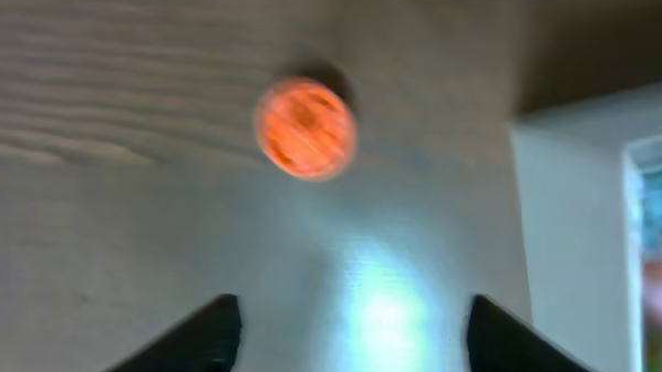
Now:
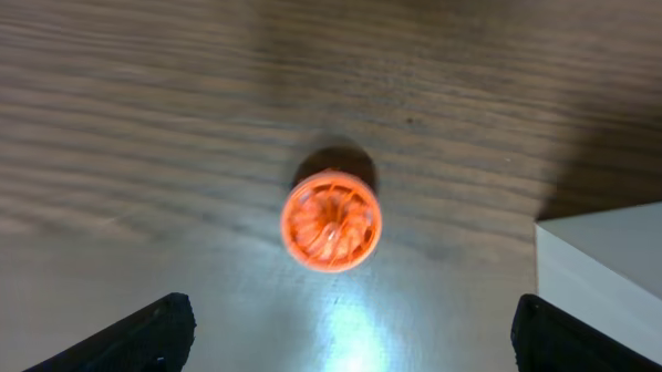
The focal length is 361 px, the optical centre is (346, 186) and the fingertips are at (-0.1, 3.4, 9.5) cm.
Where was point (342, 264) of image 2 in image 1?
[321, 171]
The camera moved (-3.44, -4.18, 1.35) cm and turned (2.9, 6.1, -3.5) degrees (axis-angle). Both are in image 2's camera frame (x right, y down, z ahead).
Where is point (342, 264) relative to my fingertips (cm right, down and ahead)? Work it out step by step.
In image 1: (321, 171)
Lens distortion: small
Corrected for the turn = (321, 171) rotated by (-2.9, -6.1, 3.5) degrees = (282, 187)
Disparity in y = 187 - 264 = -77 px
Pixels from centre = 187 - 186 = 1 px
Depth = (focal length * move down - pixels from centre * move ahead) / disparity = (361 * (-4.18) - 1 * 1.35) / (-77) = (-1508.98 - 1.35) / (-77) = -1510.33 / (-77) = 19.6 cm
Right of the camera = (x - centre x) * depth / focal length = (342 - 346) * 19.6 / 361 = -0.2 cm
Down from the camera = (y - centre y) * depth / focal length = (264 - 186) * 19.6 / 361 = 4.2 cm
Offset = (right, down, depth) - fingertips = (-0.2, 4.2, 19.6) - (-0.1, 3.4, 9.5) = (-0.1, 0.8, 10.1) cm
Would the fingertips close on that exact spot? no
